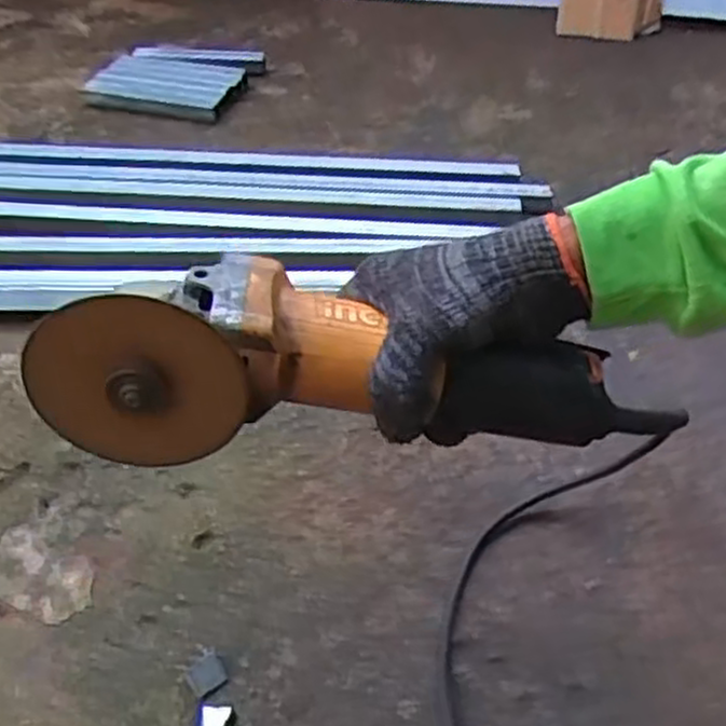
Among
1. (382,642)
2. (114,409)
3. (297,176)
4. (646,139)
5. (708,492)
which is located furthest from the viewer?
(646,139)

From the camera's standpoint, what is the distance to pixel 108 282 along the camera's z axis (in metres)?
0.69

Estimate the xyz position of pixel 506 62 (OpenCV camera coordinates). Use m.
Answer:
(0.179, -0.376, 1.041)

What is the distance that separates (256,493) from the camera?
572 millimetres

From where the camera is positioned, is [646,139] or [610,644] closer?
[610,644]

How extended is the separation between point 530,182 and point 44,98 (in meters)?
0.55

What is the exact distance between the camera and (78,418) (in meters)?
0.39

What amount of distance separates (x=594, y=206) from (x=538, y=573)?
0.24 metres

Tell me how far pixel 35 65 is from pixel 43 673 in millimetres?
776

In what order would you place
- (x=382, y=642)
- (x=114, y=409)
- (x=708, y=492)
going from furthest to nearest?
(x=708, y=492)
(x=382, y=642)
(x=114, y=409)

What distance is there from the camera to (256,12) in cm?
112.5

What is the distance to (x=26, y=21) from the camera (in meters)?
1.08

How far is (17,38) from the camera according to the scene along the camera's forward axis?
1035 millimetres

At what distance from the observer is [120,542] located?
54.3 centimetres

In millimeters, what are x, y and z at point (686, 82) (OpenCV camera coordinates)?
(406, -353, 1053)

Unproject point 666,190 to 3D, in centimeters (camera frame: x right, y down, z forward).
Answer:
(14.0, -8.0, 38.9)

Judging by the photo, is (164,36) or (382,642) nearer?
(382,642)

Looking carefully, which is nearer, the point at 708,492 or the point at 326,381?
the point at 326,381

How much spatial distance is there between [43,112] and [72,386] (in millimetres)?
640

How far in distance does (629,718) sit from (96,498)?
1.173 ft

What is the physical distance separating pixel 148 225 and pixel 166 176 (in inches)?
3.10

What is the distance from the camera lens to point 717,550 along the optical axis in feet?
1.79

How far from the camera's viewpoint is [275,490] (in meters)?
0.57
